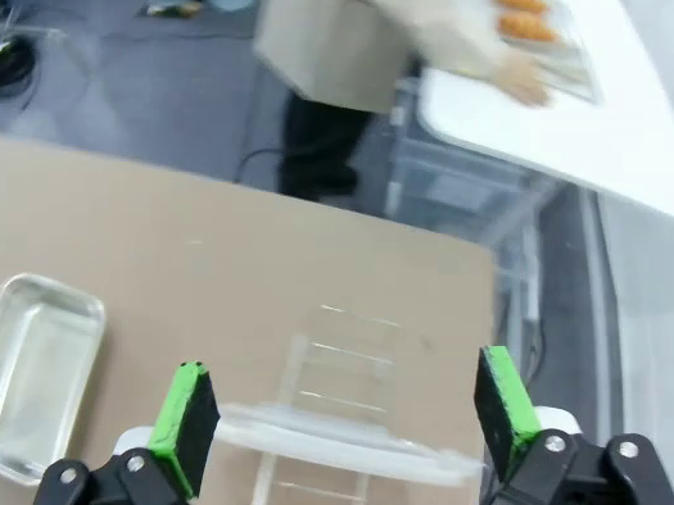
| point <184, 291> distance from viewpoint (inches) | 18.5 |
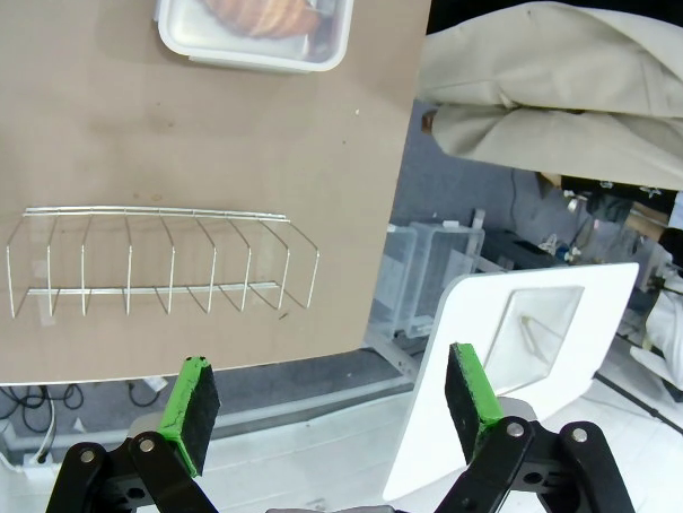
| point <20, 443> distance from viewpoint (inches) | 44.4 |
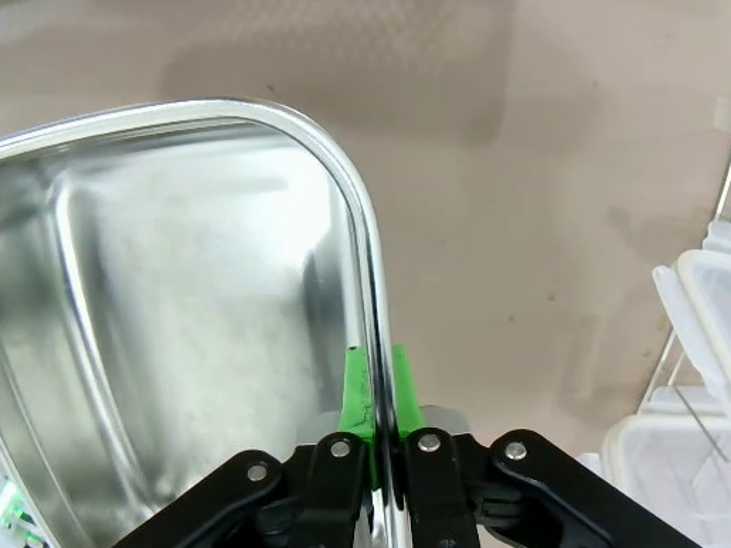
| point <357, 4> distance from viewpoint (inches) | 9.2 |
